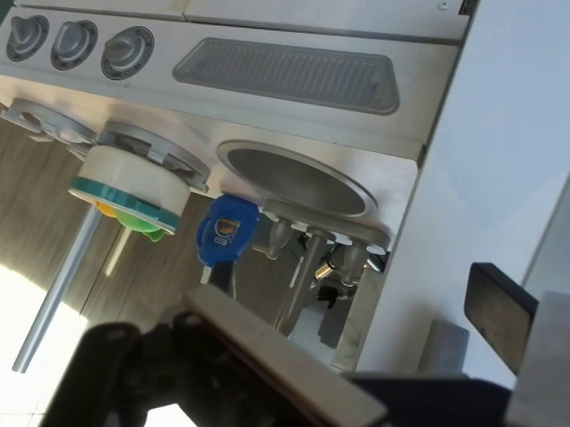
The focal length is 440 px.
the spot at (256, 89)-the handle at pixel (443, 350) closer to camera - the handle at pixel (443, 350)
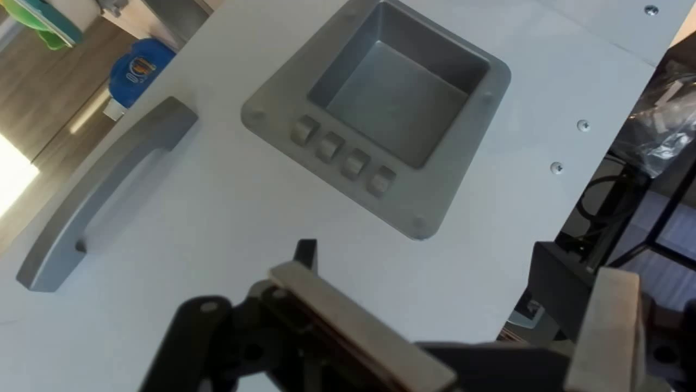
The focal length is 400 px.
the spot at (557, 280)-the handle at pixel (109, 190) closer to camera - the spot at (557, 280)
